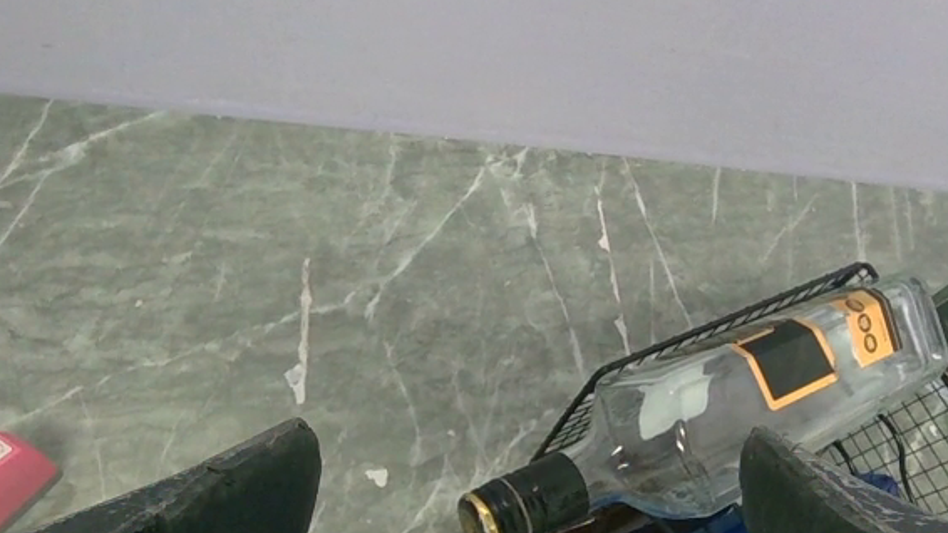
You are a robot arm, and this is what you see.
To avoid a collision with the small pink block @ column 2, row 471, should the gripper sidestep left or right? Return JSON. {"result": "right"}
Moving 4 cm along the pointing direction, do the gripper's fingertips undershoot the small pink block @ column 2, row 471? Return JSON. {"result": true}
